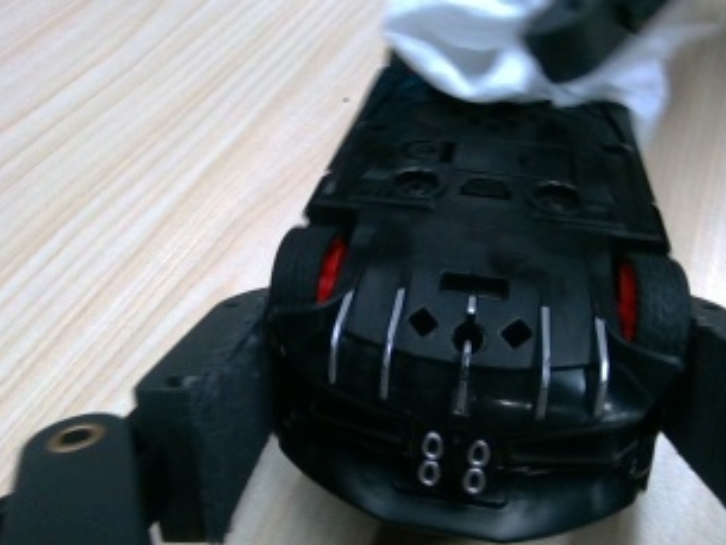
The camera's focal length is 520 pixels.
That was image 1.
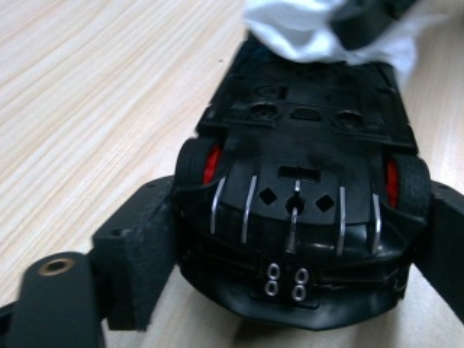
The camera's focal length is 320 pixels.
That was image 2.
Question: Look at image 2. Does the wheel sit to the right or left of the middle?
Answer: right

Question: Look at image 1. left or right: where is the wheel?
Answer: right

